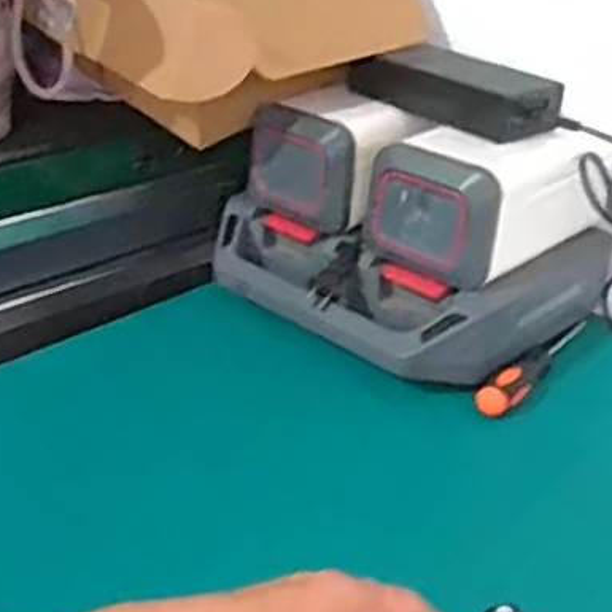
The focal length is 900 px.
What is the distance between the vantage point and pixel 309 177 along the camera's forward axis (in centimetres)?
78.1

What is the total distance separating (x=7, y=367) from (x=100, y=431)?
0.091 metres

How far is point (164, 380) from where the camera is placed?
2.382 ft

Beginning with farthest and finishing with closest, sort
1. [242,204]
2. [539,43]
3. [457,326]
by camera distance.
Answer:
[539,43] → [242,204] → [457,326]

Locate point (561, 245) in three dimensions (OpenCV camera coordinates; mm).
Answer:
(208, -48, 766)

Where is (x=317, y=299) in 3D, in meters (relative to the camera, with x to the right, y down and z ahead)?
(0.009, -0.005, 0.732)

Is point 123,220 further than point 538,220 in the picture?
Yes

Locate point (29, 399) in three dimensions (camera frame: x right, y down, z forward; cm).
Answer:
(-21.8, 7.3, 69.2)

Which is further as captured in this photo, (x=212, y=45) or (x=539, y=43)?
(x=539, y=43)

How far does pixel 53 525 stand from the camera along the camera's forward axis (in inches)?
27.80

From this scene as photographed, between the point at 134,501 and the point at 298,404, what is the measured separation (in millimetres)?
158

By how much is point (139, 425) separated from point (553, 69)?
1184mm

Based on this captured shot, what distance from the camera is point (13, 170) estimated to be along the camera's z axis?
74.4cm

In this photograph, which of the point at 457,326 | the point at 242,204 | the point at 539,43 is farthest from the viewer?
the point at 539,43

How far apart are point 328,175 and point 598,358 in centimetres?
27.4

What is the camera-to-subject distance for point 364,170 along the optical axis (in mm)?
752

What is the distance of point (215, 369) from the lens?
0.734 meters

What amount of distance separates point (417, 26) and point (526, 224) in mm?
247

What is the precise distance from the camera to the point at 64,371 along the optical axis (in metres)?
0.703

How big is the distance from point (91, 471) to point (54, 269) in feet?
0.668

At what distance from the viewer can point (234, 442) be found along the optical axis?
0.740m

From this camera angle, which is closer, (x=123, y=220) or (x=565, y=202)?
(x=565, y=202)

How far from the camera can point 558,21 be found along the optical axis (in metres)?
1.581
